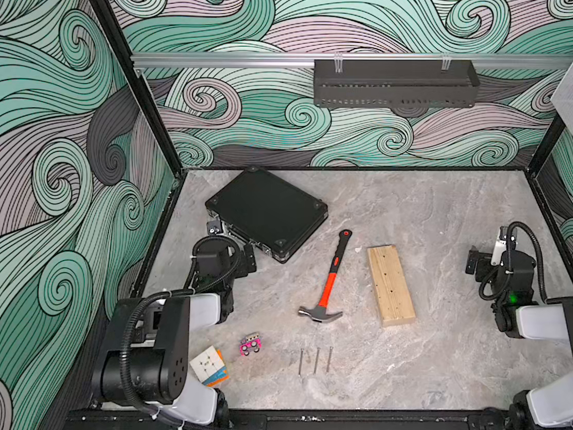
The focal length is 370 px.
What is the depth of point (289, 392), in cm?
80.7
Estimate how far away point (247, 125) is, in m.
1.15
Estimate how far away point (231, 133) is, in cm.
116.3
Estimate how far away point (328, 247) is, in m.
1.04
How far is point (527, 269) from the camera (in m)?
0.71
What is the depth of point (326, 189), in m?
1.19
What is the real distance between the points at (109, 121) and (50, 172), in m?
0.23
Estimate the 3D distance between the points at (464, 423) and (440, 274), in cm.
34.2
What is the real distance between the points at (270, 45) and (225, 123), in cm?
29.8
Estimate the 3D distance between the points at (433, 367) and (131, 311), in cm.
63.6
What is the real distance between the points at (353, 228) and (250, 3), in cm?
63.1
